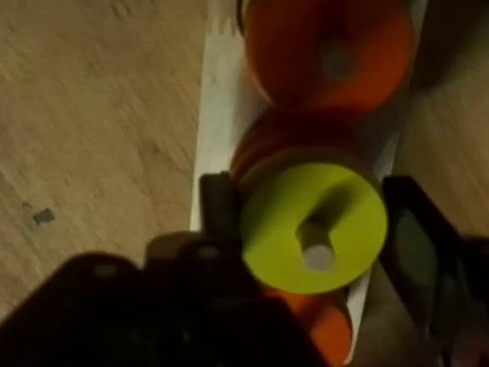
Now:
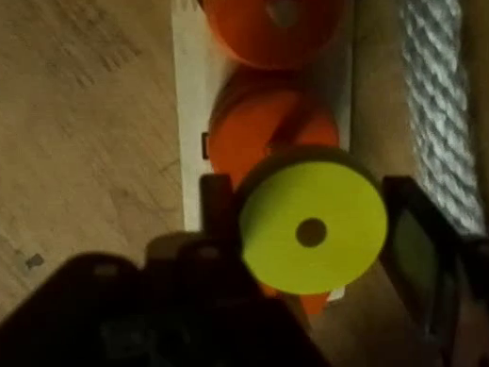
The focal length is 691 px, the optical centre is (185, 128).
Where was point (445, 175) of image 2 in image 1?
out of view
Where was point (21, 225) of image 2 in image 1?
[31, 174]
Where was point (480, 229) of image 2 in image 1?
out of view
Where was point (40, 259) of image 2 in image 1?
[50, 215]
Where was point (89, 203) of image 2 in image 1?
[113, 156]
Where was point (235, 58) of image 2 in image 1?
moved
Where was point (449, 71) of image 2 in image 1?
out of view
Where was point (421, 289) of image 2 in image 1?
on the gripper
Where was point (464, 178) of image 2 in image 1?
out of view
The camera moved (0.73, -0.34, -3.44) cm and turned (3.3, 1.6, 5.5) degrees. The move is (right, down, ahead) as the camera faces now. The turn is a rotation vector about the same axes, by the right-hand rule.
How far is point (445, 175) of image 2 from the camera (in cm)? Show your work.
In image 1: out of view, so can't triangulate
Depth by eye ≈ 22.0 cm
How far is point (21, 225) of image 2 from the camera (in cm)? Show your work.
In image 1: (31, 174)
Lens distortion: small
With the camera's turn undone = (31, 174) rotated by (-3.3, -1.6, -5.5) degrees = (17, 230)
Parallax in y = 230 - 225 = 5 px, too small to triangulate
Depth by eye ≈ 23.1 cm
